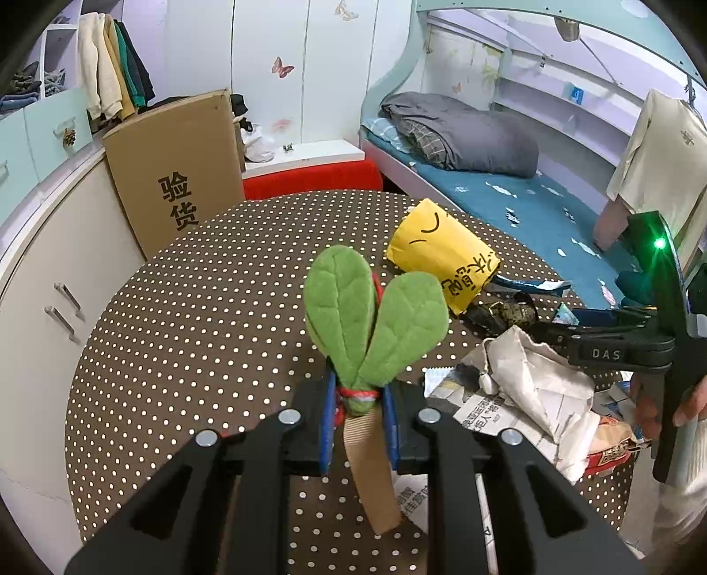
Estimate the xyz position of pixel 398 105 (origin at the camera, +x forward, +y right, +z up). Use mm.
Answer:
(1264, 246, 1080)

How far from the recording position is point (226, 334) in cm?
19.7

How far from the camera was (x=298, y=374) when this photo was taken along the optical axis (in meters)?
0.180

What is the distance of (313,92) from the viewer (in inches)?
47.35

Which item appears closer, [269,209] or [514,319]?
[514,319]

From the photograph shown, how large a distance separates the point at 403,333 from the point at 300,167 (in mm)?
1331

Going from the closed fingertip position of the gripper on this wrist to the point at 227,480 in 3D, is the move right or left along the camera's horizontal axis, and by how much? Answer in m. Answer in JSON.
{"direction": "left", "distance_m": 0.037}

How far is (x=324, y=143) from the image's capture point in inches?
55.18

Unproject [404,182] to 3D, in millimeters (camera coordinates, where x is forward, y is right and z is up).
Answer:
(1261, 244, 562)

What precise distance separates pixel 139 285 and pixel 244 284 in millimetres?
128

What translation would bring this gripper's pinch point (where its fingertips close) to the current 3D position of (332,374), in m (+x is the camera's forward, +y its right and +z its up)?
(-0.031, -0.009, 0.005)

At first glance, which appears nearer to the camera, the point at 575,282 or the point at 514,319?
the point at 514,319

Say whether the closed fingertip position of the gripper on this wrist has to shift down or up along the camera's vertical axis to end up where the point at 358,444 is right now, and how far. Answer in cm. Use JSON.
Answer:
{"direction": "down", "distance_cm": 2.4}

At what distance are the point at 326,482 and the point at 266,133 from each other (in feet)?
4.905

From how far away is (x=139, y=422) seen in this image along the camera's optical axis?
13.6 cm

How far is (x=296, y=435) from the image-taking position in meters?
0.071

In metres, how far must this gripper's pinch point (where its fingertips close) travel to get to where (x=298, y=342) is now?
0.079

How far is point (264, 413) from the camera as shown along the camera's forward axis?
0.159 meters

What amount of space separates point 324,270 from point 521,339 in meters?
0.122

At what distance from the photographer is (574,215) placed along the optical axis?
1.079 meters

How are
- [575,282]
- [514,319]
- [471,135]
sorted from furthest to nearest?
[471,135], [575,282], [514,319]

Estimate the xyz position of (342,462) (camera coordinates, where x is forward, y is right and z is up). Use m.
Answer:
(0.143, -0.008, -0.101)

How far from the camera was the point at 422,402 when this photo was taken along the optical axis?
0.286 feet

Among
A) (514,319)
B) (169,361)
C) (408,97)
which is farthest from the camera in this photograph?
(408,97)

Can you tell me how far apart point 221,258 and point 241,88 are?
4.522 feet

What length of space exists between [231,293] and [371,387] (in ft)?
0.569

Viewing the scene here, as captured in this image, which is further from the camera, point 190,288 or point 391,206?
point 391,206
